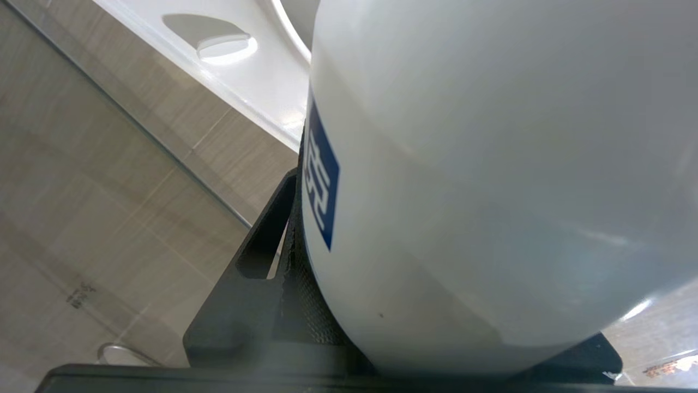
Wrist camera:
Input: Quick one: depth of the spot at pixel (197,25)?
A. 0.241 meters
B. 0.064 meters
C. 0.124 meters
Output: A.
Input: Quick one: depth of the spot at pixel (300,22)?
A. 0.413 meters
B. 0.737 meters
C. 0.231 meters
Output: C.
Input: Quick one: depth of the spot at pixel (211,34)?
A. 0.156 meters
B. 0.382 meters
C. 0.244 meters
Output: C.
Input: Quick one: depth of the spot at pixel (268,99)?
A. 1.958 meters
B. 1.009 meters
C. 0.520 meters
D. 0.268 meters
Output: D.
